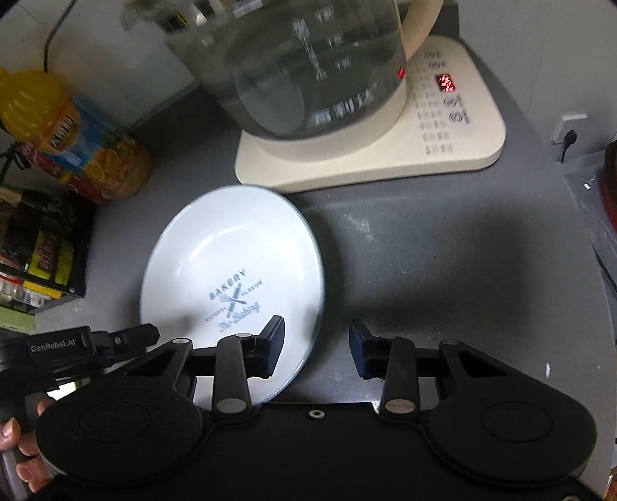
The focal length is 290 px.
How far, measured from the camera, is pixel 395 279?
0.193 meters

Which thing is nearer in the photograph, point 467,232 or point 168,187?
point 467,232

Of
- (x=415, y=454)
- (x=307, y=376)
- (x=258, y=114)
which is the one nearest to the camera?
(x=415, y=454)

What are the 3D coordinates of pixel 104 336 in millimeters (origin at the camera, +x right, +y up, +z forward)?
(-148, -59, 149)

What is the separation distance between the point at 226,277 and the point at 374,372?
170 mm

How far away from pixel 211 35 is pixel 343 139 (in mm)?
110

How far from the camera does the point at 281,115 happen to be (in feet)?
0.535

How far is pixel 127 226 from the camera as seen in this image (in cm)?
31.7

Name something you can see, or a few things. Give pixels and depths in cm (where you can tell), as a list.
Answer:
- orange drink bottle (89, 147): 23.7 cm
- glass kettle (309, 69)

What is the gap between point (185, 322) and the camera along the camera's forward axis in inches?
9.13

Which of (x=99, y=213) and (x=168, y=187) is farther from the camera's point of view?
(x=99, y=213)

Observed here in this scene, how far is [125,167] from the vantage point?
0.293 m

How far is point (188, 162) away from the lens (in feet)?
0.987

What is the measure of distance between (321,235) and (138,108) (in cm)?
31.4

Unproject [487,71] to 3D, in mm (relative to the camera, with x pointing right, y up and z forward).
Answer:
(171, 183, 209)

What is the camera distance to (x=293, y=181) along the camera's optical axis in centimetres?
21.4

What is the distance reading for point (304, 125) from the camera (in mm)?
168

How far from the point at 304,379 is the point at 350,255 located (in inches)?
3.85
